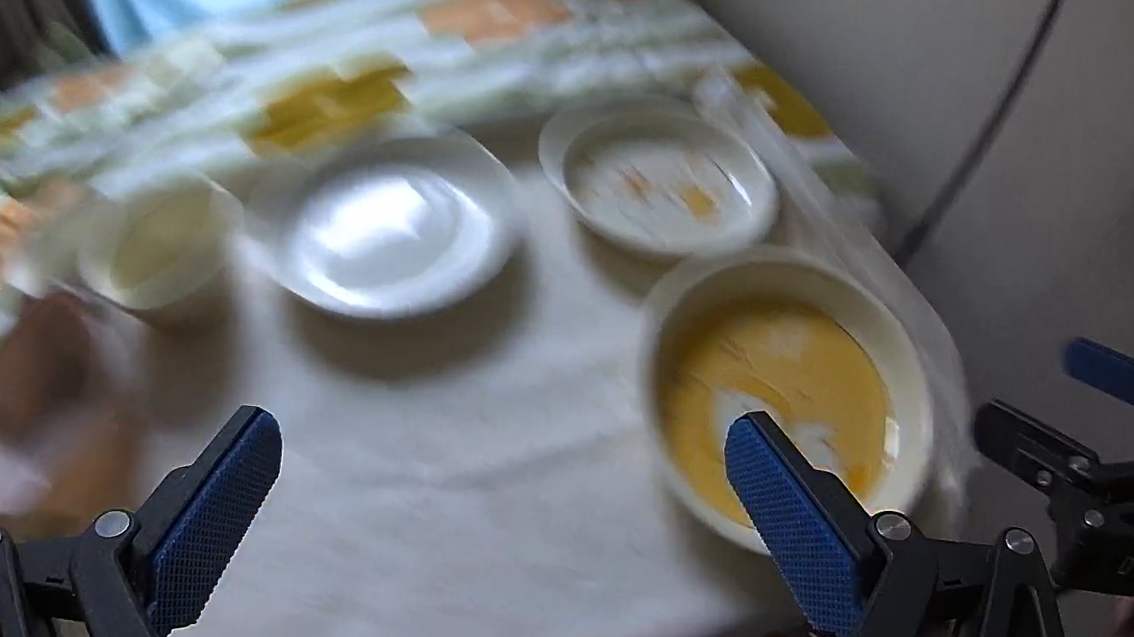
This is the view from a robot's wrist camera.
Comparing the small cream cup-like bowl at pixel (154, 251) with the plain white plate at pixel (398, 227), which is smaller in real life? small cream cup-like bowl
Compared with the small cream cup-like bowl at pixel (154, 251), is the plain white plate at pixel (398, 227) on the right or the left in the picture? right
